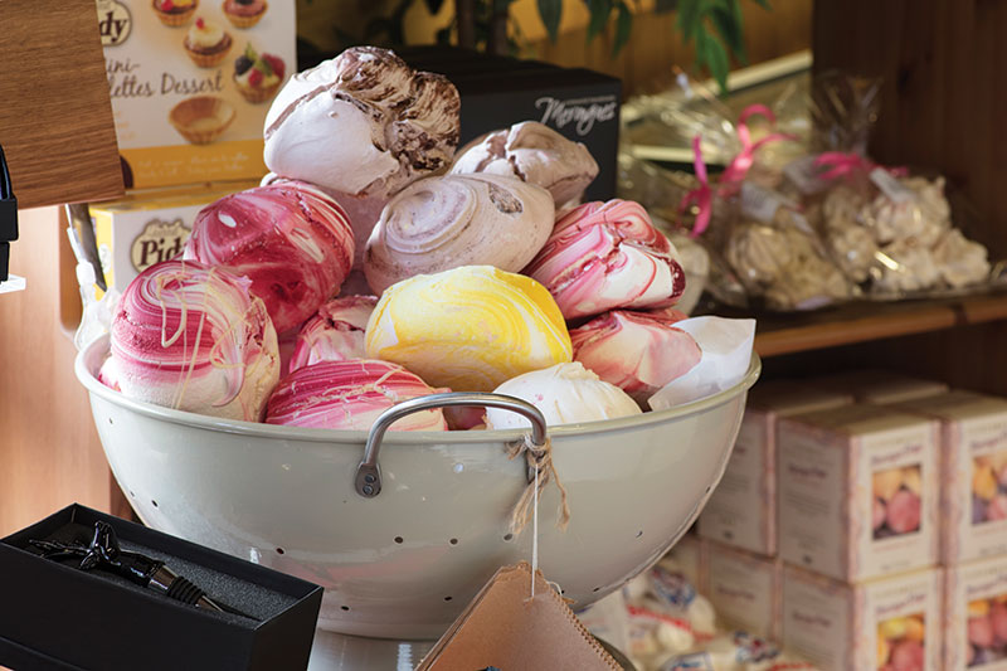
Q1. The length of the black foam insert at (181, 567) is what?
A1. about 142 mm

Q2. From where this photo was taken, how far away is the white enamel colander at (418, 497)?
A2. about 932 mm

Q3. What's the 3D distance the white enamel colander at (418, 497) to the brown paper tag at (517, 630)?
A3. about 93 mm

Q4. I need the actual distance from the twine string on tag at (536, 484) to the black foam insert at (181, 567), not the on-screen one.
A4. about 187 mm

